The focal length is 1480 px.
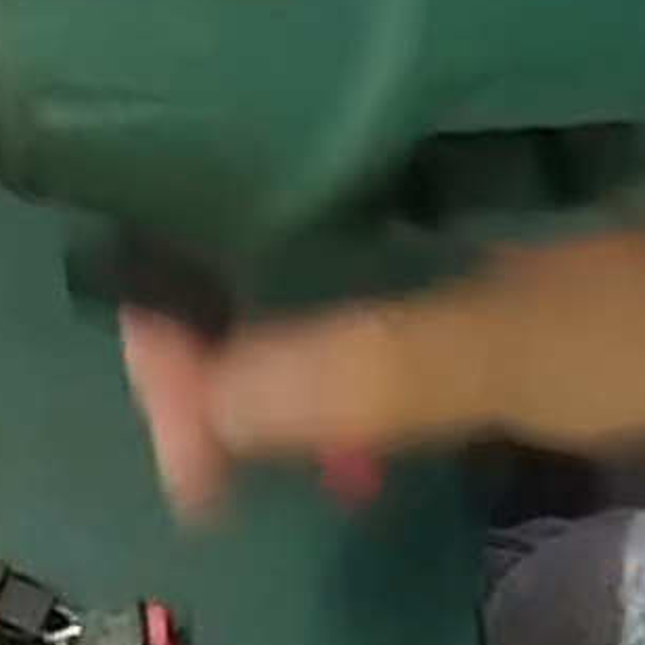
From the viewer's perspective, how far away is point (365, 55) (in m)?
0.16

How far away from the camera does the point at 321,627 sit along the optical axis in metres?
0.31

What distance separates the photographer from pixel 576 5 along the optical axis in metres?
0.17

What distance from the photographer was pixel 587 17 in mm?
167

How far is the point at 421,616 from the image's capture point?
1.028ft

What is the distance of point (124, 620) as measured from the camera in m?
0.30

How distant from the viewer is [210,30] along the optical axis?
0.527 ft

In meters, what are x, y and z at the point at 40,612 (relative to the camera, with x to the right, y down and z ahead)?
(-0.059, 0.061, 0.307)

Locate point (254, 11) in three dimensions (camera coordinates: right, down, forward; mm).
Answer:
(-7, -33, 161)

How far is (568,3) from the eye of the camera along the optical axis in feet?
0.55

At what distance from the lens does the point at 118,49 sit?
15.8cm

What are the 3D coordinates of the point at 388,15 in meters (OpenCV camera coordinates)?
(0.007, -0.033, 0.163)
